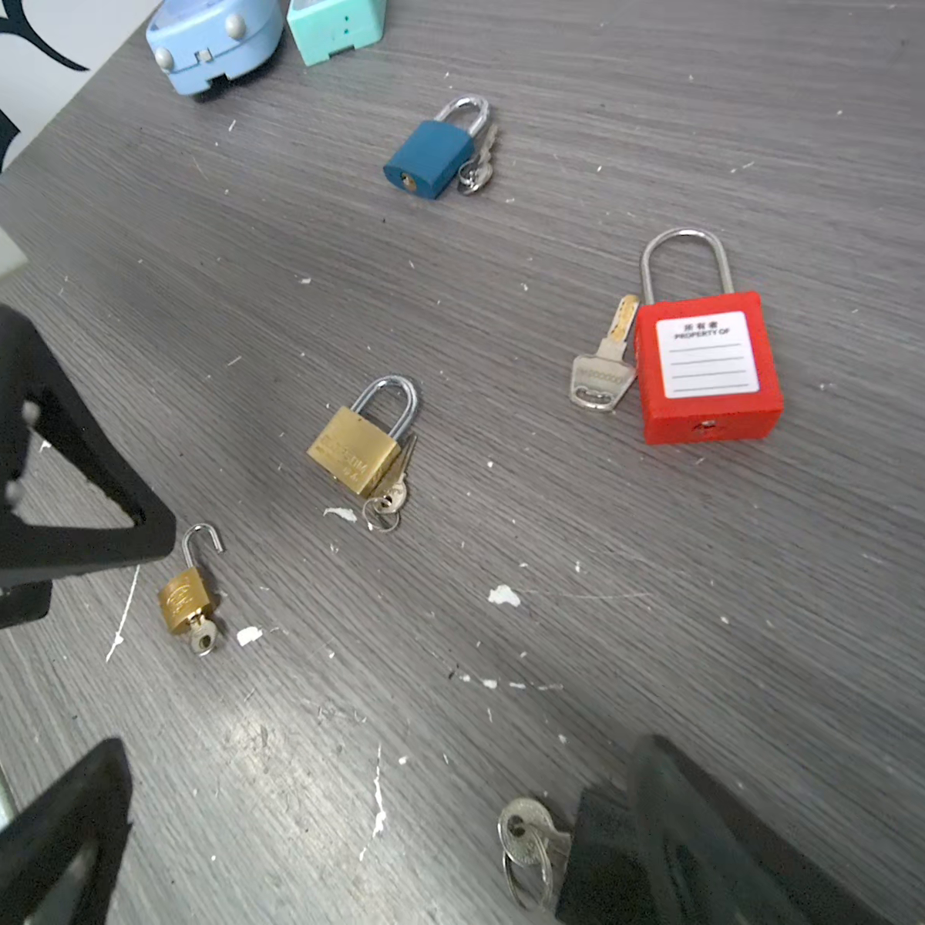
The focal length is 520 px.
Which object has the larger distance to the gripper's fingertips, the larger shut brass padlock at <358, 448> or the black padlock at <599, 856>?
larger shut brass padlock
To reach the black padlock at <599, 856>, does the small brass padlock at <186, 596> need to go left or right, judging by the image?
right
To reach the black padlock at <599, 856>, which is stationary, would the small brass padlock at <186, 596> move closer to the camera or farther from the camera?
closer
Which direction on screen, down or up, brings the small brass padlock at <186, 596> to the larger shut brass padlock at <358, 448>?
up
